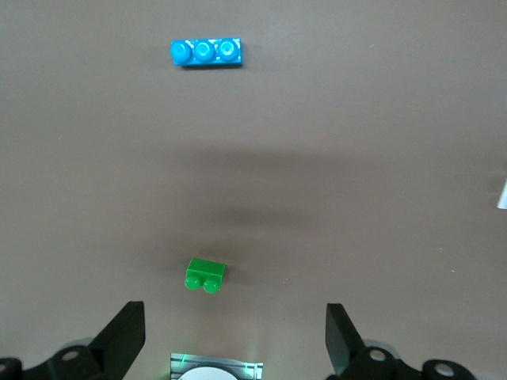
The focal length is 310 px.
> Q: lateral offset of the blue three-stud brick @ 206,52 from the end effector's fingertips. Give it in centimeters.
5.6 centimeters to the left
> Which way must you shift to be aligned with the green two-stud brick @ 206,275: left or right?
Left
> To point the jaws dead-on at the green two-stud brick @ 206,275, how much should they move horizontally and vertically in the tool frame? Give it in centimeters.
7.5 centimeters to the left, 10.9 centimeters down
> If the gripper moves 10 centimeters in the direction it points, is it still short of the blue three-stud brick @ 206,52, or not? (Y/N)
Y
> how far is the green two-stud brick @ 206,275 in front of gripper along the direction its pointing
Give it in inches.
13.9 inches
